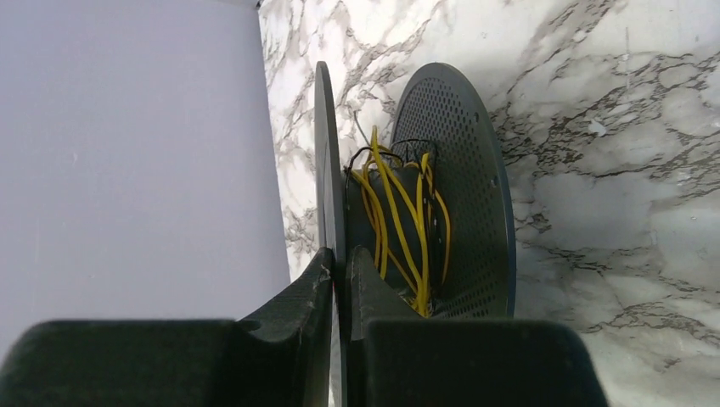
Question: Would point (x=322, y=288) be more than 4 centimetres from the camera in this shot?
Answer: Yes.

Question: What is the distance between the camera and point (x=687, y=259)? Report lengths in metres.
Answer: Point (x=687, y=259) sits about 0.156 metres away.

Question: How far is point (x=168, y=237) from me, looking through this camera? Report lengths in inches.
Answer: The camera is 20.9 inches from point (x=168, y=237).

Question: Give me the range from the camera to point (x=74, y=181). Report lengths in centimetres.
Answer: About 47.9 centimetres.

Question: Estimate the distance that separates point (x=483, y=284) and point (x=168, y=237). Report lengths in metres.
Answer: Somewhere around 0.495 metres.

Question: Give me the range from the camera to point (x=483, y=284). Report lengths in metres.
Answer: Estimated at 0.168 metres.

